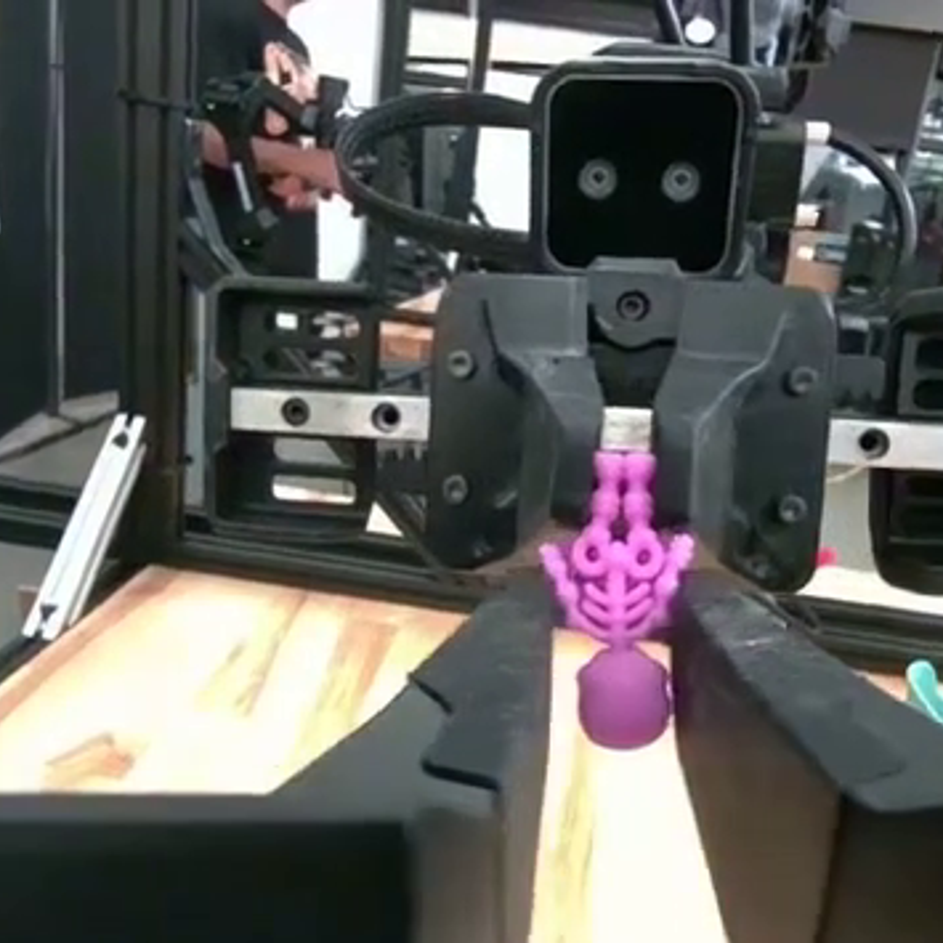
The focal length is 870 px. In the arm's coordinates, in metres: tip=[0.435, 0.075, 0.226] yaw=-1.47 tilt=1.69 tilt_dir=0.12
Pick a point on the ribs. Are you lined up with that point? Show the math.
Ribs: pixel (617, 569)
Going straight down, the gripper lands at: (622, 619)
Error right in the picture ≈ -0.002 m
Error up in the picture ≈ -0.001 m
Picture right, in the arm's axes = (cos(yaw), sin(yaw)) = (cos(-1.47), sin(-1.47)) = (0.101, -0.995)
Picture up, in the arm's axes = (-sin(yaw), cos(yaw)) = (0.995, 0.101)
Move = error right · picture right + error up · picture up = -0.002 · (0.101, -0.995) + (-0.001) · (0.995, 0.101) = (-0.001, 0.002) m
Goal = tip + move = (0.435, 0.075) + (-0.001, 0.002) = (0.434, 0.077) m
Distance to move = √((-0.001)² + 0.002²) = 0.002 m
Lined up (within 0.02 m)? 0.002 < 0.02, so yes
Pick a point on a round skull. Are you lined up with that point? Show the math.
Round skull: pixel (622, 697)
Going straight down, the gripper lands at: (622, 619)
Error right in the picture ≈ 0.000 m
Error up in the picture ≈ -0.009 m
Picture right, in the arm's axes = (cos(yaw), sin(yaw)) = (cos(-1.47), sin(-1.47)) = (0.101, -0.995)
Picture up, in the arm's axes = (-sin(yaw), cos(yaw)) = (0.995, 0.101)
Move = error right · picture right + error up · picture up = 0.000 · (0.101, -0.995) + (-0.009) · (0.995, 0.101) = (-0.009, -0.001) m
Goal = tip + move = (0.435, 0.075) + (-0.009, -0.001) = (0.426, 0.074) m
Distance to move = √((-0.009)² + (-0.001)²) = 0.009 m
Lined up (within 0.02 m)? 0.009 < 0.02, so yes
